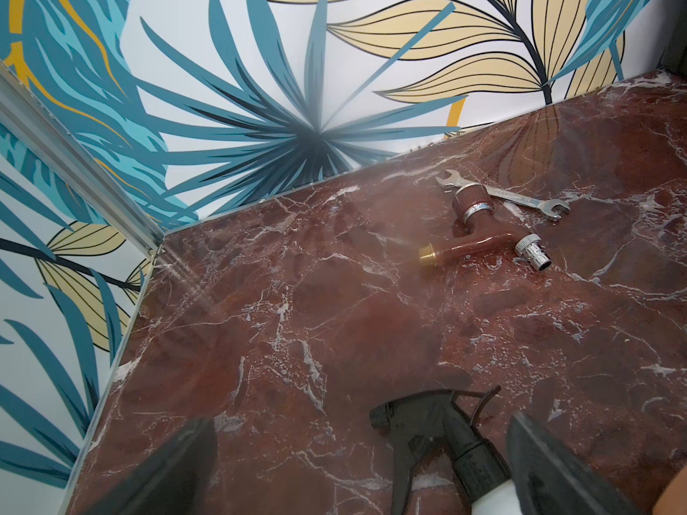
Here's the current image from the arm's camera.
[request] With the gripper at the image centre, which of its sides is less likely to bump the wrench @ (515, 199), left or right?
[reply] left
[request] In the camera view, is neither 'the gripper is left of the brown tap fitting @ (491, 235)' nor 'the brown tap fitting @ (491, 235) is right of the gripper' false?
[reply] yes
